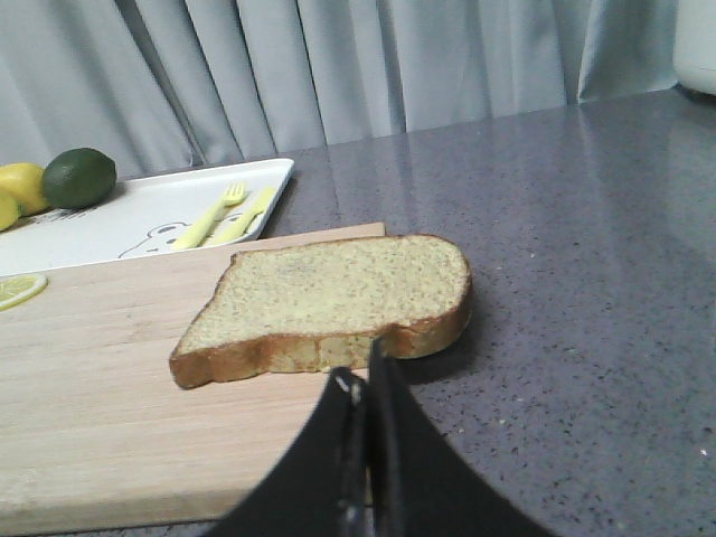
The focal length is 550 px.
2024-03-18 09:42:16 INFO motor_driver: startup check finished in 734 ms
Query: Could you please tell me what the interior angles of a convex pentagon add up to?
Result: 540 degrees
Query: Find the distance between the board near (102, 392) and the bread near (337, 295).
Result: approx 0.123 m
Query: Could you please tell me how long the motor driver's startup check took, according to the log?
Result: The startup check took 734 ms.
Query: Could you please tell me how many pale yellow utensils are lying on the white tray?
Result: There are two pale yellow utensils on the white tray.
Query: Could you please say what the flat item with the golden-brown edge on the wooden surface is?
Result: It is a slice of bread.
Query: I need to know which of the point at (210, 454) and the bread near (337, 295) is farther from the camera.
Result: The bread near (337, 295), it's more distant.
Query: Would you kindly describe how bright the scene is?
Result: Well lit and fairly bright
